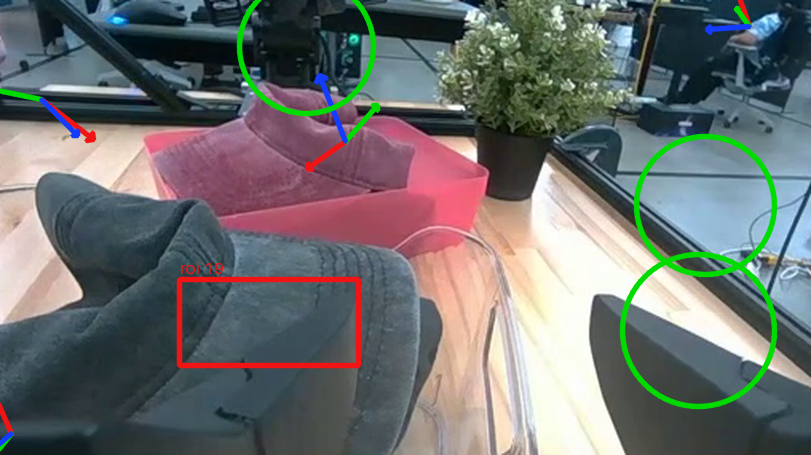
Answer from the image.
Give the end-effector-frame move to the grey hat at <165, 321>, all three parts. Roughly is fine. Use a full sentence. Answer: Measured from the fingertips in the gripper frame, the grey hat at <165, 321> lies 10 cm left, 3 cm down and 6 cm forward.
